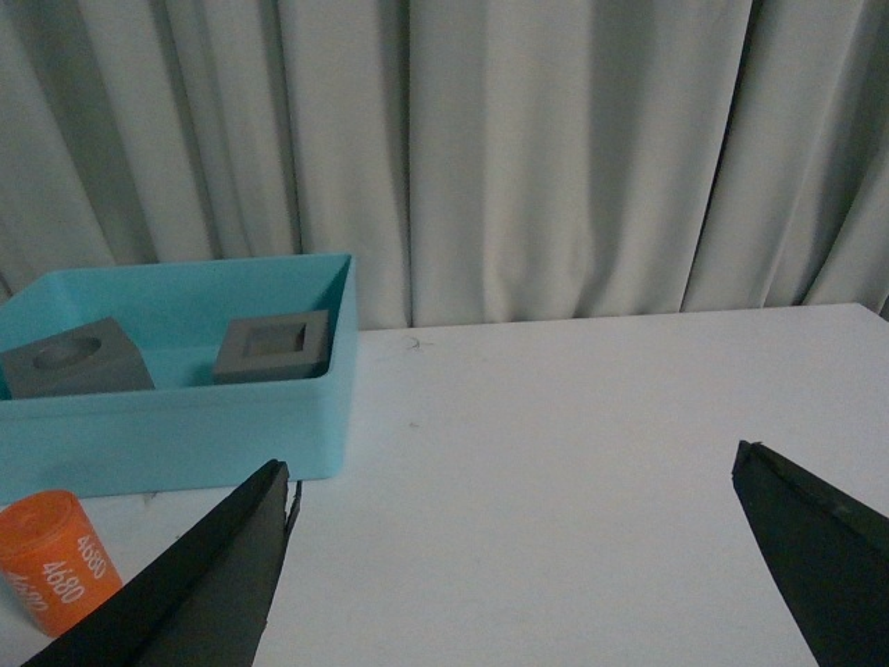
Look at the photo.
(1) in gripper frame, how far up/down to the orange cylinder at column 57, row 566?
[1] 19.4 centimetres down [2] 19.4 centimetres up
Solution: 1
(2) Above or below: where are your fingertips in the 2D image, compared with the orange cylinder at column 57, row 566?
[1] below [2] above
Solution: 2
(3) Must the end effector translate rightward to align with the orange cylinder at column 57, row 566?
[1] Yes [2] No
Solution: 2
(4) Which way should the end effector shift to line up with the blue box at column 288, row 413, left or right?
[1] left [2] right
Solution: 1
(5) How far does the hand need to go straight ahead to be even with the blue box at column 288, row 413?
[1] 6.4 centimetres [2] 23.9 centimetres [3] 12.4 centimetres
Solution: 2
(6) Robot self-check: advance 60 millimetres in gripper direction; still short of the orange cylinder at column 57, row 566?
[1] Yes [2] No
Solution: 1
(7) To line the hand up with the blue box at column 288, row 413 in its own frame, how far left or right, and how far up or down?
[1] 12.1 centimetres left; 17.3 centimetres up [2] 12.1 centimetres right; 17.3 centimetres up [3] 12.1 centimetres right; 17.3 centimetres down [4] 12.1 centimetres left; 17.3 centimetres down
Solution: 4
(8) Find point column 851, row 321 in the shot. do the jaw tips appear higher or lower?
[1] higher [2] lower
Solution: 2
